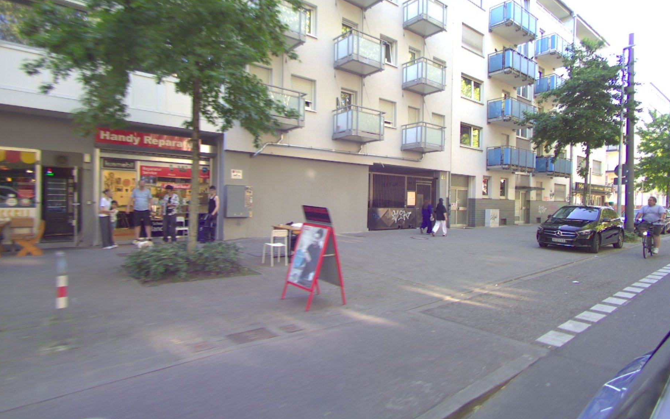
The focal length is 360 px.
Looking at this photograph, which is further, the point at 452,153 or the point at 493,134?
the point at 493,134

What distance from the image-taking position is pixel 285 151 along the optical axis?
13156 mm

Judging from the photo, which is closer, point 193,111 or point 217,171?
point 193,111

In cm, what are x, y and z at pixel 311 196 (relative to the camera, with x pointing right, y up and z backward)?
(-91, 48, -1427)

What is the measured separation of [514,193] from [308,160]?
665 inches

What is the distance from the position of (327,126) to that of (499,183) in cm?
1415

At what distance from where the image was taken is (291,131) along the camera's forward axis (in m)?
13.3

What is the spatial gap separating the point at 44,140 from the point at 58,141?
0.31 metres

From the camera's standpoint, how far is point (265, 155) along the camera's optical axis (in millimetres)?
12944

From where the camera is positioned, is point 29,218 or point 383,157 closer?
point 29,218

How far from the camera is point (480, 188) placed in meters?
22.1

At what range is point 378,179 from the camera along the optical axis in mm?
23902

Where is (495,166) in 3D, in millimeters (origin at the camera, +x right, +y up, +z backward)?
(9740, 2523, -22414)

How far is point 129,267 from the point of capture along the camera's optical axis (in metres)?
6.52

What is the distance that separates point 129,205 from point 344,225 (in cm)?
804

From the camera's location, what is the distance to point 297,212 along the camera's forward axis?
45.4ft

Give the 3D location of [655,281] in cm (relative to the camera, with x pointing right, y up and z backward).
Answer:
(647, -140, -762)

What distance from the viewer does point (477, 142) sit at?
24.1 metres

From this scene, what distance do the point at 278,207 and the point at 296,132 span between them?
2763mm

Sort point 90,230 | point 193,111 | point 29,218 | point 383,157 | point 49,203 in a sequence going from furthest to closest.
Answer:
point 383,157 → point 49,203 → point 90,230 → point 29,218 → point 193,111

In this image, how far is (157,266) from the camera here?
20.3 ft

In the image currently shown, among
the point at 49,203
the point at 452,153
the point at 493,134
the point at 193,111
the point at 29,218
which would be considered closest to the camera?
the point at 193,111

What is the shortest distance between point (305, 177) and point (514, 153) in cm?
1411
